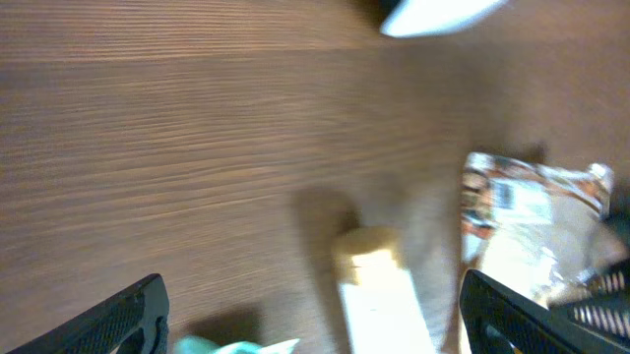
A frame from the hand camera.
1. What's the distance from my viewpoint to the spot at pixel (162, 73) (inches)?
8.3 inches
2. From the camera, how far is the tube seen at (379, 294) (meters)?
0.227 meters
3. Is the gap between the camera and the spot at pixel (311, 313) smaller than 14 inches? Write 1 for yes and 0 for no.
1
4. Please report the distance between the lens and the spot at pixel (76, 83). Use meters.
0.194 meters
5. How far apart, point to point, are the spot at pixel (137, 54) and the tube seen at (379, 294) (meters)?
0.230 meters
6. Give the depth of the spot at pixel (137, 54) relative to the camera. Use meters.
0.205 meters
